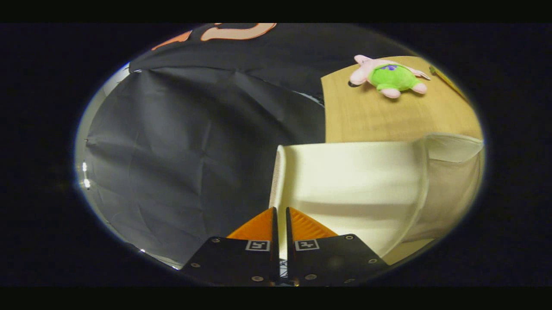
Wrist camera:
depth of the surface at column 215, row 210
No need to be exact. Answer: 65 cm, roughly.
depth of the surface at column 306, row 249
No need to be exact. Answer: 7 cm, roughly.
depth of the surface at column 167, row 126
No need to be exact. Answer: 50 cm, roughly.
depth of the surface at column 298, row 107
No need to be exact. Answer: 92 cm, roughly.
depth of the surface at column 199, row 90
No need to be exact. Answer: 56 cm, roughly.
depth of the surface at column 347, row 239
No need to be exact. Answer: 7 cm, roughly.
